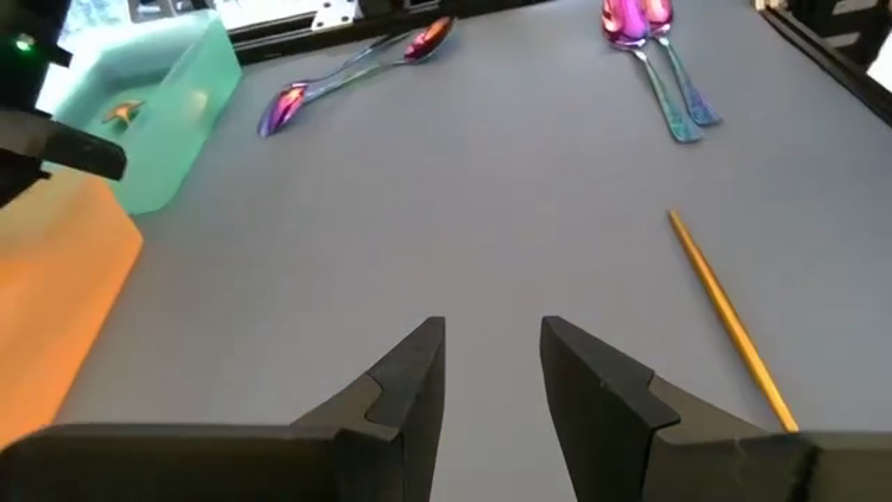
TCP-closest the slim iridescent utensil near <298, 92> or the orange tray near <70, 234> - the orange tray
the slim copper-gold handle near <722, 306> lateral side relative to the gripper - right
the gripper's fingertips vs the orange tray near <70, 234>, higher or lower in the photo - lower
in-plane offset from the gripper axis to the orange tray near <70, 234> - 25 cm to the left, 3 cm down
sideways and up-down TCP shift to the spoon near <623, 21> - 14 cm to the right, 12 cm up
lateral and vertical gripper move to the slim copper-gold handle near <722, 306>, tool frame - 13 cm to the right, 5 cm down
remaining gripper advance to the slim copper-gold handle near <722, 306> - 11 cm
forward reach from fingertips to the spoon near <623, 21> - 36 cm
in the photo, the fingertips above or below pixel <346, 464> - above
